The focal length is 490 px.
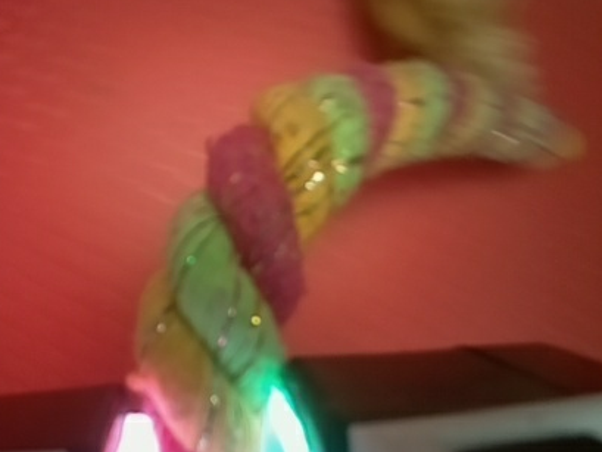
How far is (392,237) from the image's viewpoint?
0.529 ft

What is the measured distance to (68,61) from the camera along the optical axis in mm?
138

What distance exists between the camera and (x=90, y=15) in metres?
0.139

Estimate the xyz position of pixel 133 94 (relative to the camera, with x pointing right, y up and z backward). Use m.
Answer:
(-0.050, 0.040, -0.143)

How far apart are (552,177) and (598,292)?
0.043m

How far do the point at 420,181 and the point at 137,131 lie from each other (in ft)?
0.295

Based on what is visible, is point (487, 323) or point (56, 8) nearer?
point (56, 8)

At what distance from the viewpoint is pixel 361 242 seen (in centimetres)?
15.9

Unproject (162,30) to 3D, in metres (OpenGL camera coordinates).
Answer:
(-0.041, 0.060, -0.144)

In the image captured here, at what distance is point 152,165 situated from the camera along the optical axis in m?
0.145

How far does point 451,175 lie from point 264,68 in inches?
2.69

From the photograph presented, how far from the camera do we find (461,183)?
0.166 m

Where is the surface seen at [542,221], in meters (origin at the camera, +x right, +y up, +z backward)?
(0.080, 0.001, -0.172)

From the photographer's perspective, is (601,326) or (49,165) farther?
(601,326)

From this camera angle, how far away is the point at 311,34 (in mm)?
155

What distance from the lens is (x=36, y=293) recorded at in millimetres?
138

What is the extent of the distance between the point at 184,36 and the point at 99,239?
6.7cm

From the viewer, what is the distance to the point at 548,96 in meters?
0.172

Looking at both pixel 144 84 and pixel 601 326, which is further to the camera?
pixel 601 326

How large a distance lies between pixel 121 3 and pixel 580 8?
15.1 cm

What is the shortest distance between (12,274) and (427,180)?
0.439 feet
